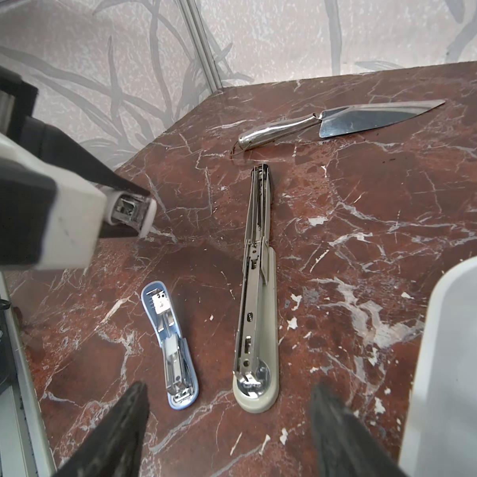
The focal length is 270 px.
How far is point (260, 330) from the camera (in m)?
0.23
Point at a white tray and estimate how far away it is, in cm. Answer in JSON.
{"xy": [439, 330], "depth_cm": 14.1}
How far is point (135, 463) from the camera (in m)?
0.08
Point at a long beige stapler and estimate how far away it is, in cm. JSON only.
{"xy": [256, 314], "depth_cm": 23.0}
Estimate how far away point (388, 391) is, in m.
0.18
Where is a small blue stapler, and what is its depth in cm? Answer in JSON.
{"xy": [173, 350], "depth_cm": 25.0}
